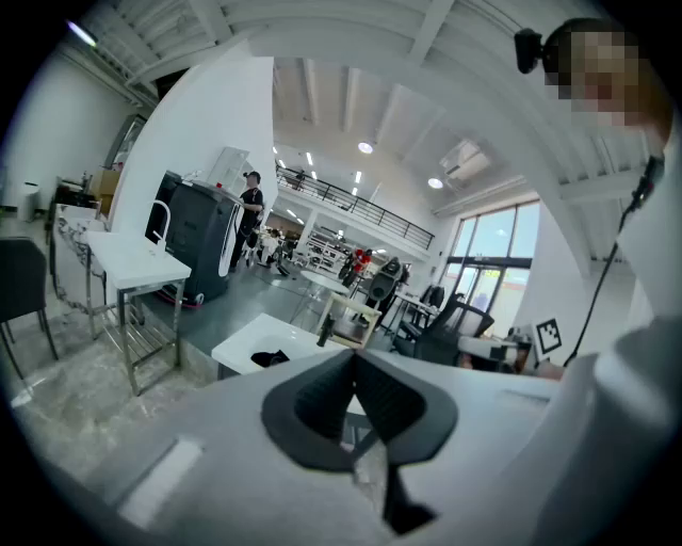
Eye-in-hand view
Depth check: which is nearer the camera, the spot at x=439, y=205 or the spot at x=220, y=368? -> the spot at x=220, y=368
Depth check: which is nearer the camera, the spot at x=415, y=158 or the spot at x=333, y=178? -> the spot at x=415, y=158
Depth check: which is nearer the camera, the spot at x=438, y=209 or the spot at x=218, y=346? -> the spot at x=218, y=346
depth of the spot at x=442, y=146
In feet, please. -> about 13.5 feet
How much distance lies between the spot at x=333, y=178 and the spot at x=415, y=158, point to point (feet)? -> about 11.1 feet
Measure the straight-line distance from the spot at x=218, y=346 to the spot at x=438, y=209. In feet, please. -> about 25.2 feet
